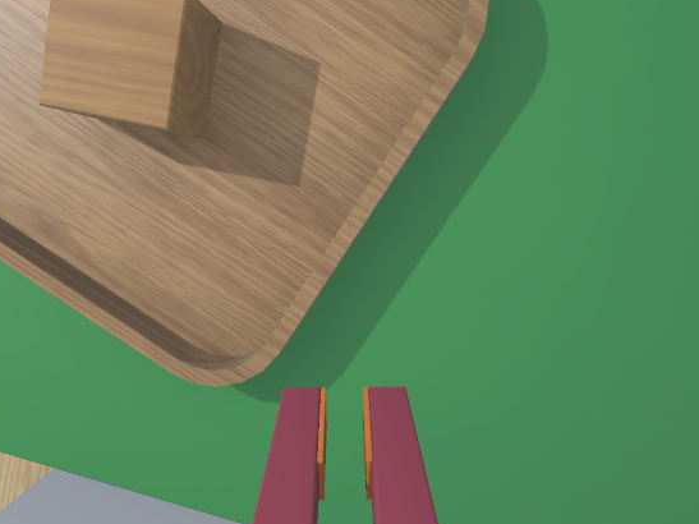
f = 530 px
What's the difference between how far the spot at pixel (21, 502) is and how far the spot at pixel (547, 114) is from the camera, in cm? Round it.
41
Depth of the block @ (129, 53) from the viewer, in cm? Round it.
22
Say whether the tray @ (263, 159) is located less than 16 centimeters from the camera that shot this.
No
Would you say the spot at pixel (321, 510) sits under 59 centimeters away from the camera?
Yes
